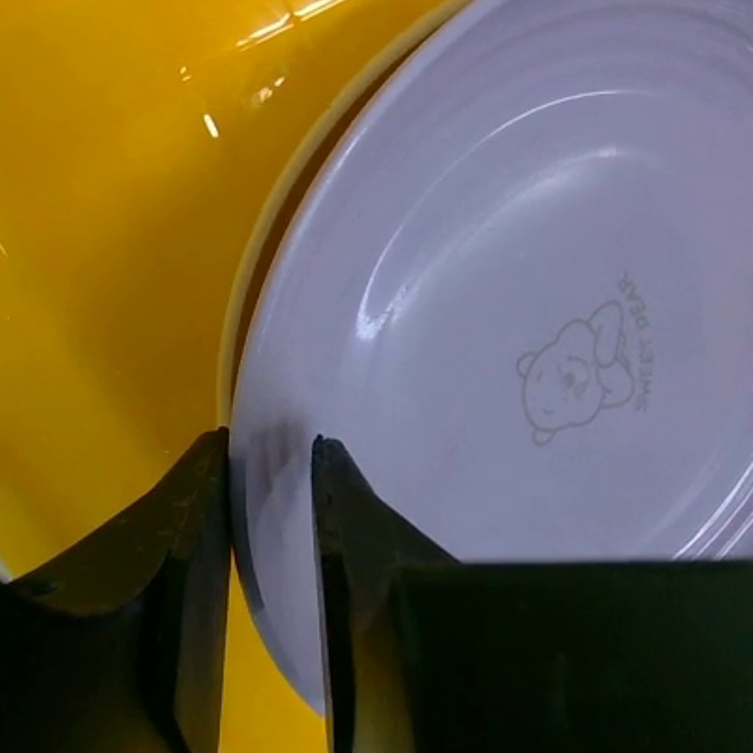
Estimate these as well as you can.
To tow the yellow bin seen at column 2, row 136 closer to the centre of the photo, which side of it should the rope be tied to, left or right?
A: left
B: right
Answer:
B: right
Sorting the image centre and the yellow bin seen at column 2, row 136 by x descending, which comes first, the object or the centre?
A: the object
B: the centre
Answer:
B: the centre
